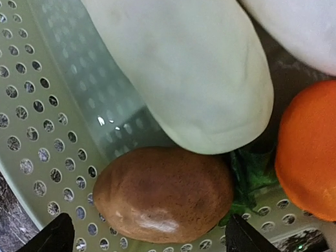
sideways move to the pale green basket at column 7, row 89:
left by 0.09 metres
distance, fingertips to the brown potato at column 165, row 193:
0.02 metres
